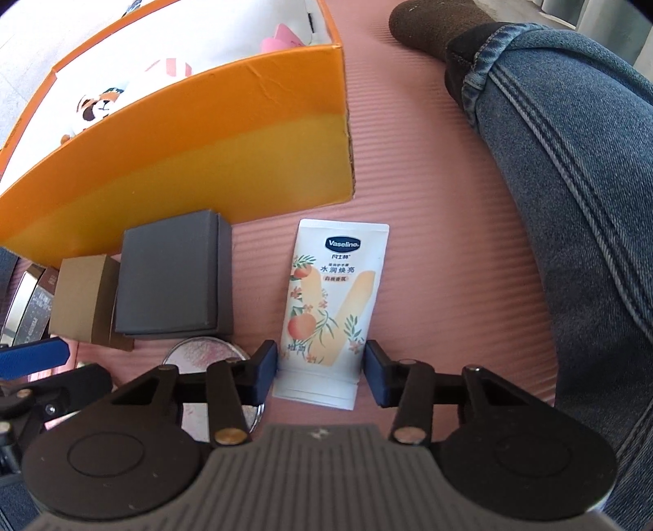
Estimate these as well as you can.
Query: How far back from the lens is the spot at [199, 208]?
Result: ~0.179 m.
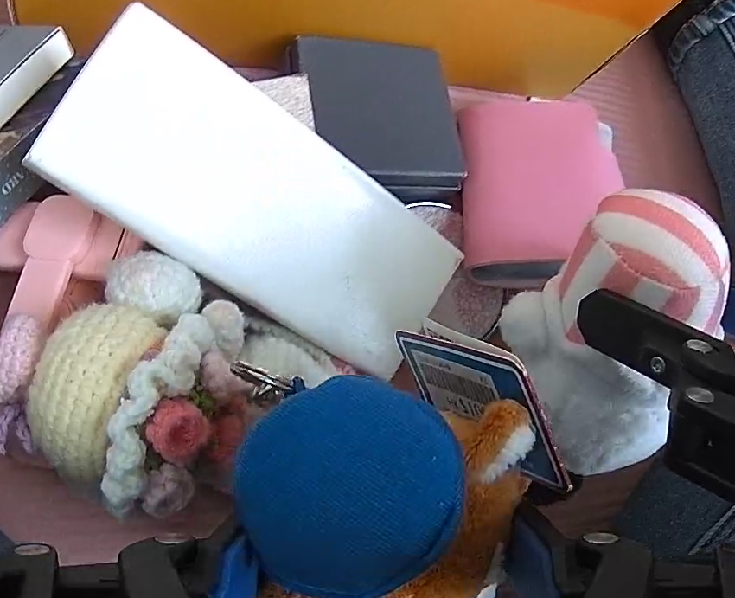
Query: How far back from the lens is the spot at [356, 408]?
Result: ~0.120 m.
